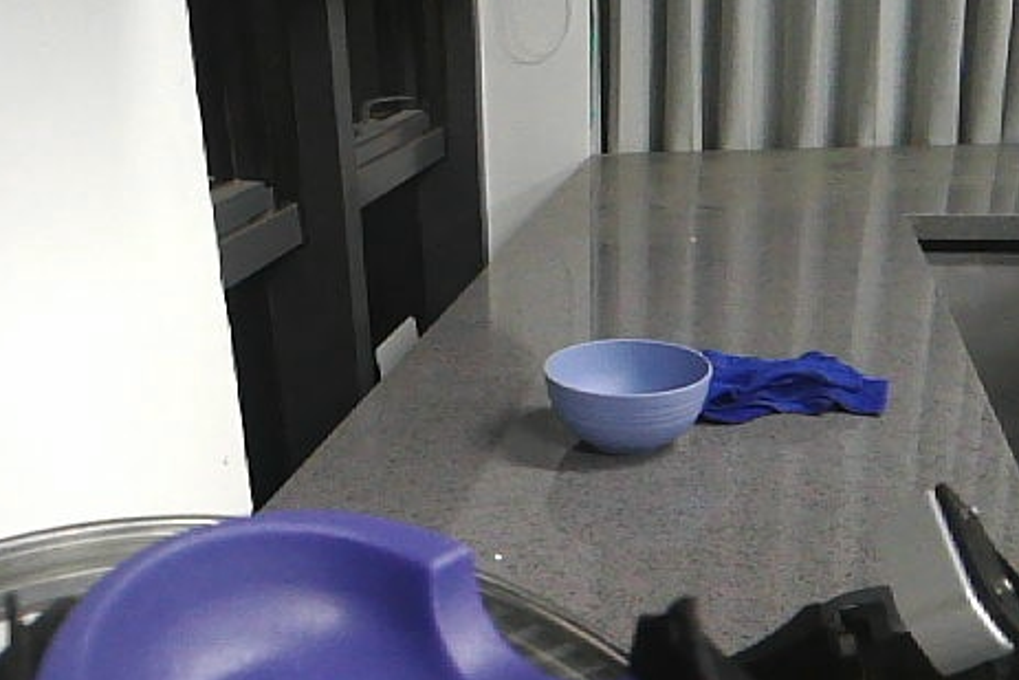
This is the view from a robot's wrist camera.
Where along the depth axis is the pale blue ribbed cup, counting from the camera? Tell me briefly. Around 35.7 in.
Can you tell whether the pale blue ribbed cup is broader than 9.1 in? No
